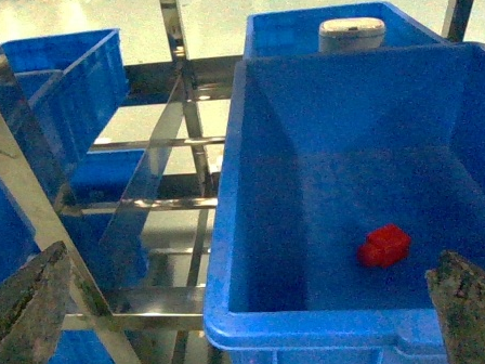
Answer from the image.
The off-center distance of the red block from the gripper centerline is 18.4 centimeters right.
The axial distance from the jaws to the red block is 29.7 centimeters.
